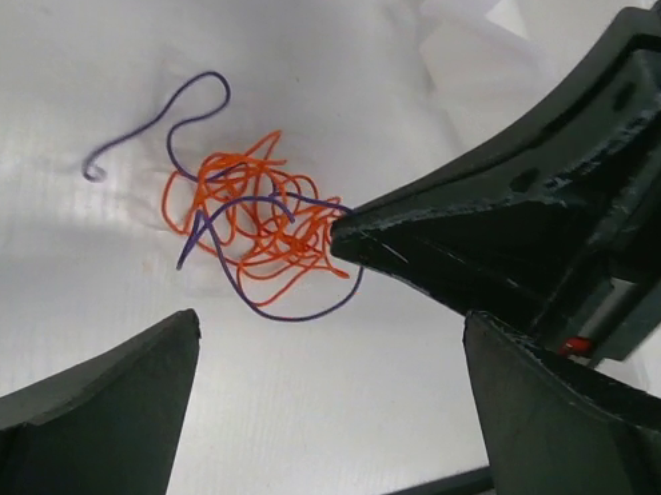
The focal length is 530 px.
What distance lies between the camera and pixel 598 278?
0.474ft

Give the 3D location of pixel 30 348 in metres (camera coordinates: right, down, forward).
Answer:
(-0.115, 0.039, 0.199)

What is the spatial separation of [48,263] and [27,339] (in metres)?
0.030

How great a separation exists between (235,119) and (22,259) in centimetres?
10.5

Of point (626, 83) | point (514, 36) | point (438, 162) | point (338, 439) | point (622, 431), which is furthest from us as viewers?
point (438, 162)

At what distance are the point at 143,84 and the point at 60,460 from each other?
172mm

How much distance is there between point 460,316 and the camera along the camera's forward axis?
36.0 cm

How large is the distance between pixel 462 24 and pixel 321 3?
0.239 ft

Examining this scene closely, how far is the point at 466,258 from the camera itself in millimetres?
179

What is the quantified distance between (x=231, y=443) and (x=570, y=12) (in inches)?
12.97

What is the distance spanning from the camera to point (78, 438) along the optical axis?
80mm

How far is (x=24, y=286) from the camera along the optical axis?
19.5 centimetres

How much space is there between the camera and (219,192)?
238 mm

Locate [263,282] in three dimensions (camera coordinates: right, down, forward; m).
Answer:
(-0.033, 0.017, 0.259)

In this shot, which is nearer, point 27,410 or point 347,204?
point 27,410

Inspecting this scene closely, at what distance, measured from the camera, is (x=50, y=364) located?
204 millimetres

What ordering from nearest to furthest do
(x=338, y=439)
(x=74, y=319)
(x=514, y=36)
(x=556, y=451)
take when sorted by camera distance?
(x=556, y=451) < (x=74, y=319) < (x=514, y=36) < (x=338, y=439)

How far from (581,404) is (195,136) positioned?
193 millimetres

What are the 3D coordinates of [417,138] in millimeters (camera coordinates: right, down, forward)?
(52, -65, 313)

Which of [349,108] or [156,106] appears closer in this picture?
[156,106]

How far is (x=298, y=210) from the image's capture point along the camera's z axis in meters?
0.264

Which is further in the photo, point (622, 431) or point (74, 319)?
point (74, 319)

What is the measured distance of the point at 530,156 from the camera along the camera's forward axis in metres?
0.153
